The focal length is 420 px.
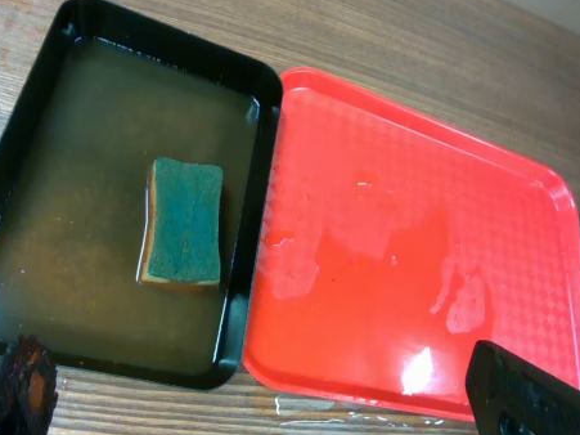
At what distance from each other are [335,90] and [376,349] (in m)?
0.254

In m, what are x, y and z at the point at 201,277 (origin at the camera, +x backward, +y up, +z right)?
(-0.293, -0.042, -0.063)

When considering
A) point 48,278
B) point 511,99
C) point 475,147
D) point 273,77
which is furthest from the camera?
point 511,99

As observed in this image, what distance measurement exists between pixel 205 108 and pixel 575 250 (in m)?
0.454

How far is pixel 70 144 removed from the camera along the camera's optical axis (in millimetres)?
306

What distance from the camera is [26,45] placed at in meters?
0.318

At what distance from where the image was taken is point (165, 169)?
1.002 ft

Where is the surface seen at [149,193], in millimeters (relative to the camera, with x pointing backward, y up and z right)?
(-318, 19, -109)

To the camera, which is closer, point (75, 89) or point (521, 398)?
point (521, 398)

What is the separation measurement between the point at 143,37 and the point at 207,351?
0.258 m

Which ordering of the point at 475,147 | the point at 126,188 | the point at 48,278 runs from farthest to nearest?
the point at 475,147
the point at 126,188
the point at 48,278

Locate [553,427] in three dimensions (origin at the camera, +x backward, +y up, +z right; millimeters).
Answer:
(-71, -34, 43)

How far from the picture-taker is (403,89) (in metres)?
0.489

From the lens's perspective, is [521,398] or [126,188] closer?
[521,398]

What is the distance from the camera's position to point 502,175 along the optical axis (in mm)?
512

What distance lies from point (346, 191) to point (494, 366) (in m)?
0.323

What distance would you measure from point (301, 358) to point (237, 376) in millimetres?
55

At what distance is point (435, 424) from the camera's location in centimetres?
37.0

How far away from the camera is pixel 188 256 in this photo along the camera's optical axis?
0.293 metres

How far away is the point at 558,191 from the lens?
21.03 inches

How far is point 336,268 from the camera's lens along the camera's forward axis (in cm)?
37.4

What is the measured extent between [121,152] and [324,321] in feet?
0.707
